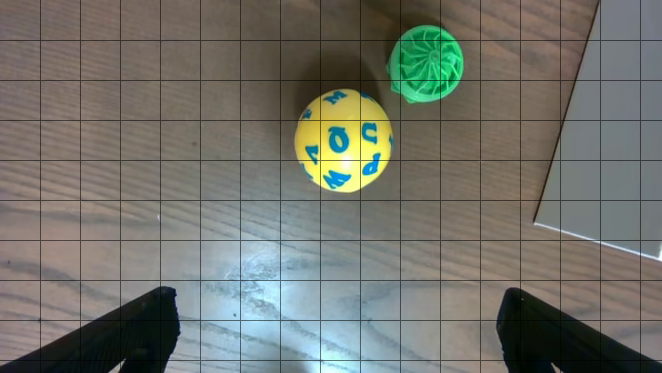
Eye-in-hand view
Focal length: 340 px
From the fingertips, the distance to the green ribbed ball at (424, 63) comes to nineteen centimetres.
